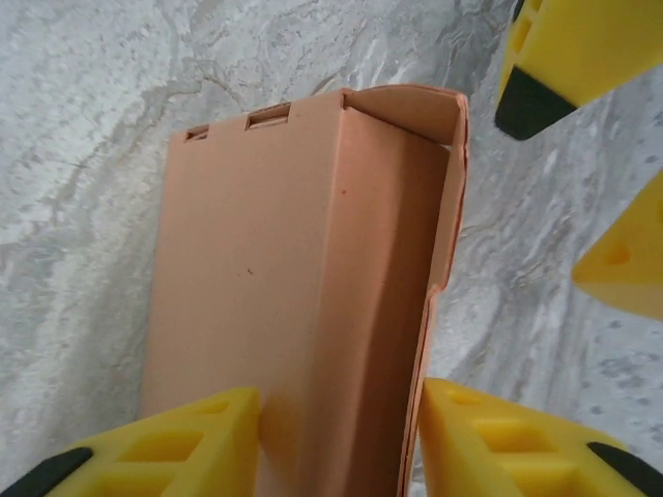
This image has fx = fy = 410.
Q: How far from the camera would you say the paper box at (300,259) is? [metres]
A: Around 0.087 m.
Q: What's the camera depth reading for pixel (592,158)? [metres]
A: Around 0.447 m.
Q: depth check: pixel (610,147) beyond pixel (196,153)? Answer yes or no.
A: Yes.
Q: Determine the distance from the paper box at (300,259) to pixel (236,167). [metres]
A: Around 0.040 m.
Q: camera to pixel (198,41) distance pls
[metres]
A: Around 0.157 m.
